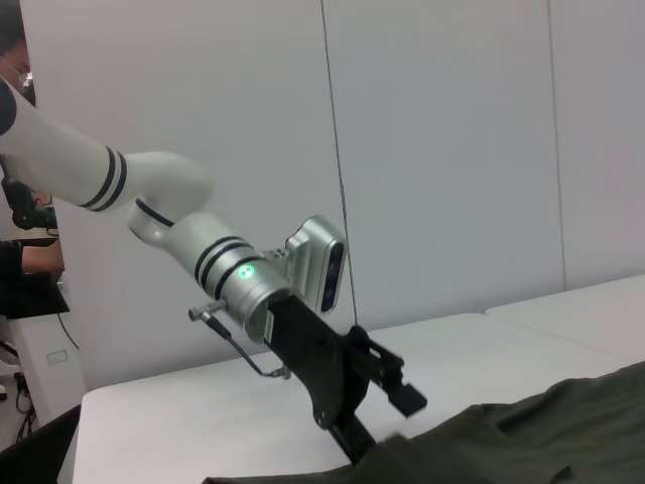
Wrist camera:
point (361,37) depth (metres)	0.889
distance from camera to point (274,118) (metres)	0.861
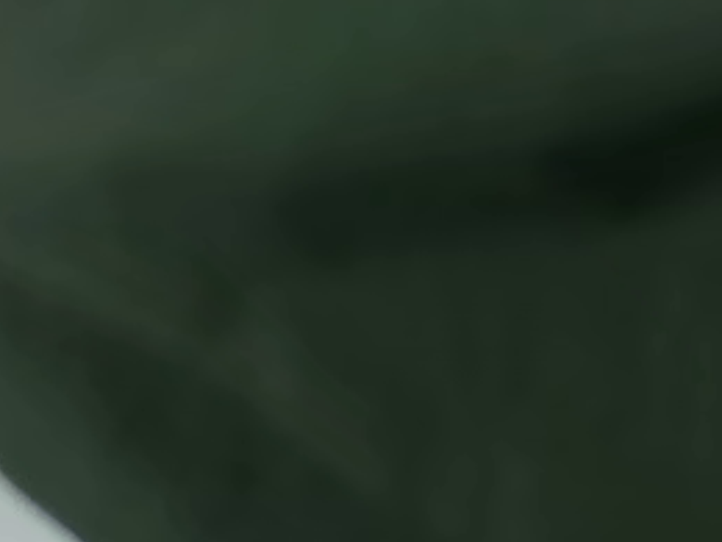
point (267,6) depth (metres)	0.297
distance from camera to point (51,526) (metres)	0.331
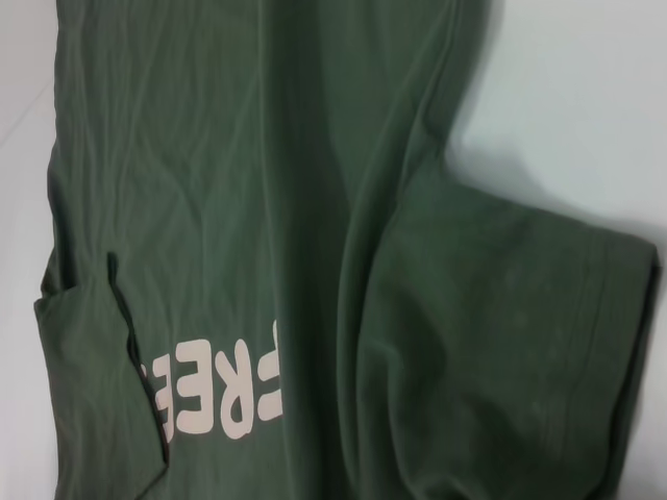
point (134,276) depth (metres)	0.443
distance from camera to point (398,388) (metres)	0.244
